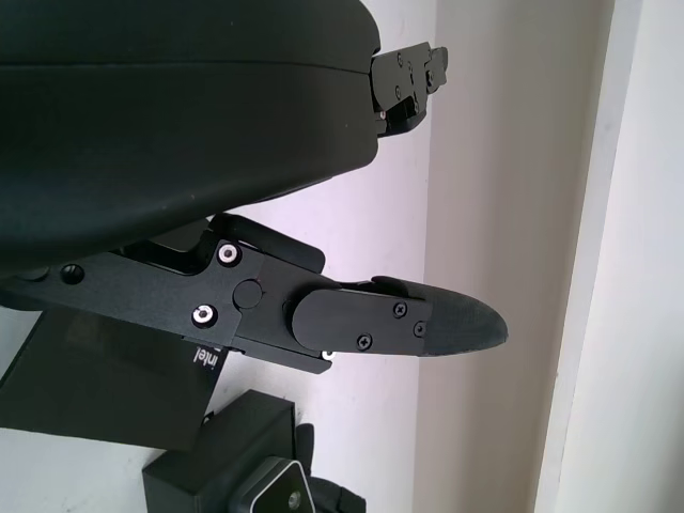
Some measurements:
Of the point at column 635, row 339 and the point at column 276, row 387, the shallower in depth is the point at column 276, row 387.
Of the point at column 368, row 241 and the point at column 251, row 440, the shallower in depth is the point at column 251, row 440.
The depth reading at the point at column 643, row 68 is 39 cm.
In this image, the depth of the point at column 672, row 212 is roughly 40 cm.
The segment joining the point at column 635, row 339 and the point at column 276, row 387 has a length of 39 cm.
